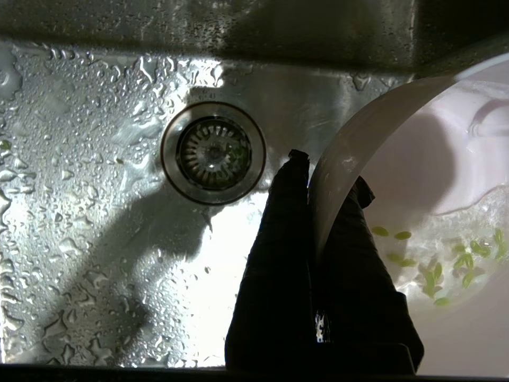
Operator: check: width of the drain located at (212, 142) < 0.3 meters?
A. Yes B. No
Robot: A
